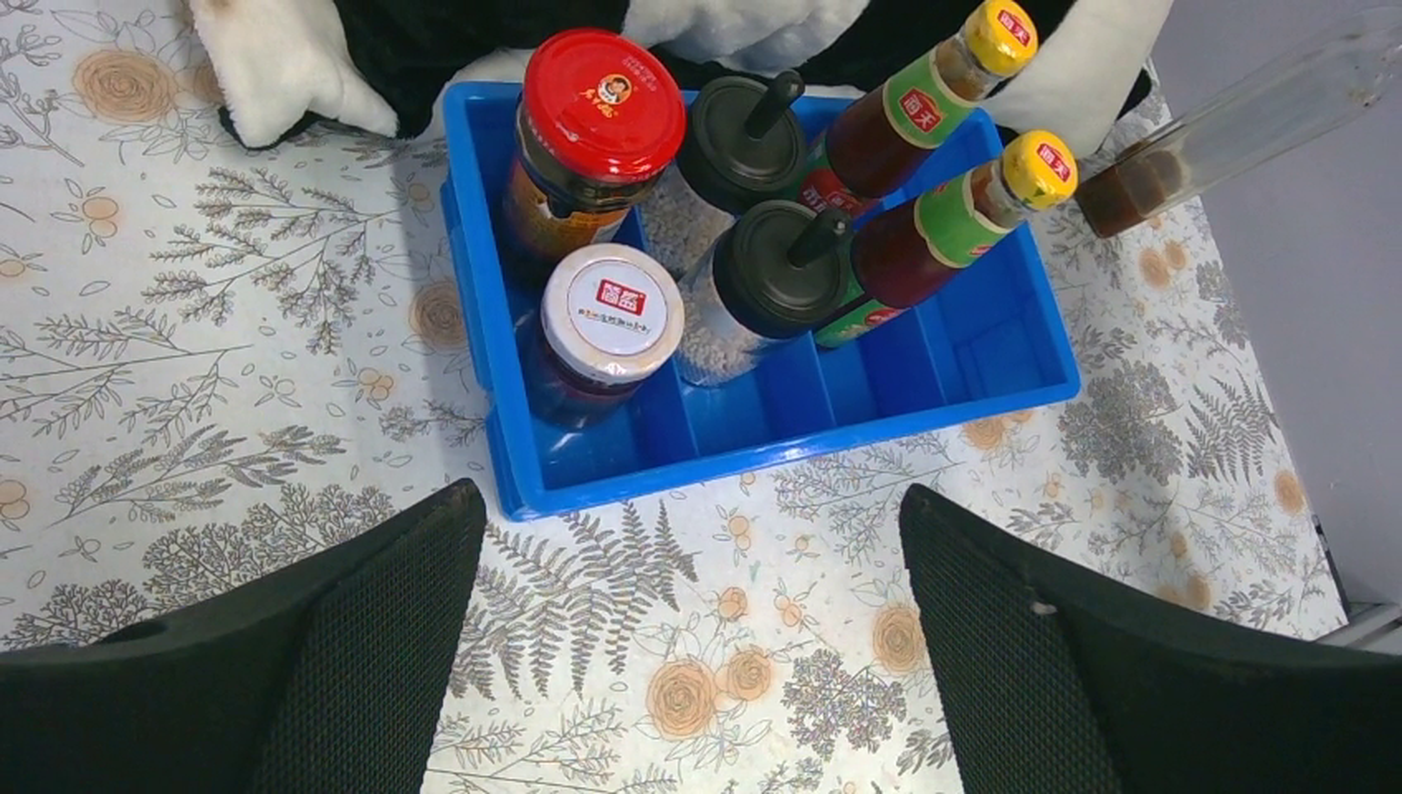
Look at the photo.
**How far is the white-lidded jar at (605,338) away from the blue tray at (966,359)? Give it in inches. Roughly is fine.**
12 in

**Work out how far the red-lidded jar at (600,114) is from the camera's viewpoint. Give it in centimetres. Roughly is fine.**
28 cm

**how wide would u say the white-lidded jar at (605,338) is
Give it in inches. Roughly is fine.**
2 in

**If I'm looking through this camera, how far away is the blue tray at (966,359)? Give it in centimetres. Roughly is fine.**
50 cm

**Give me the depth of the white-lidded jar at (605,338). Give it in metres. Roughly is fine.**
0.30 m

